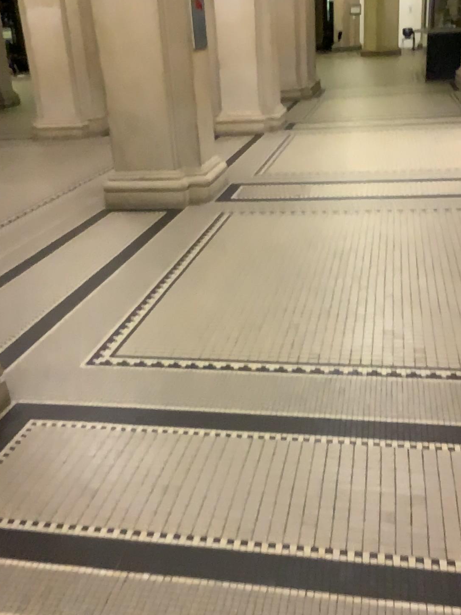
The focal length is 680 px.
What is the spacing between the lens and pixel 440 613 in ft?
5.30

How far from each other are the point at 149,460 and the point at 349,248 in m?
2.39

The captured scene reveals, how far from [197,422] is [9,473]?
665 millimetres

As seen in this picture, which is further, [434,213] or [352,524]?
[434,213]

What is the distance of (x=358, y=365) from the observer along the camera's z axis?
2819 millimetres

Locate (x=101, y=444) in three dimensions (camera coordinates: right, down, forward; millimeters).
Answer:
(-455, 487, 2401)

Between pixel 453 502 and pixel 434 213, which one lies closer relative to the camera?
pixel 453 502

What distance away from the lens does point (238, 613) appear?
1.65m

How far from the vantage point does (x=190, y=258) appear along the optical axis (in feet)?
14.0

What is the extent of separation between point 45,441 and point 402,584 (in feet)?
4.42

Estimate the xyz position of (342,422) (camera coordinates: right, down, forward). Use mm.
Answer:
(403, 414, 2421)

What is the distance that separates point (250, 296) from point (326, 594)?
208 centimetres

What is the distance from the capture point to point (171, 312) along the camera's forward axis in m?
3.48

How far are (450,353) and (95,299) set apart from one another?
6.22 ft

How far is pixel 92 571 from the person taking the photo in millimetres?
1819

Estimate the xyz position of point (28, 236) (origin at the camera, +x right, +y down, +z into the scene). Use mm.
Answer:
(-1467, -520, 4993)

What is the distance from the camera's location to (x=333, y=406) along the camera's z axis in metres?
2.53

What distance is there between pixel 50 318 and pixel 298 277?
136cm

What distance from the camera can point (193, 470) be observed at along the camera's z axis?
7.28 ft

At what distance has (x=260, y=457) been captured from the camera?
89.0 inches
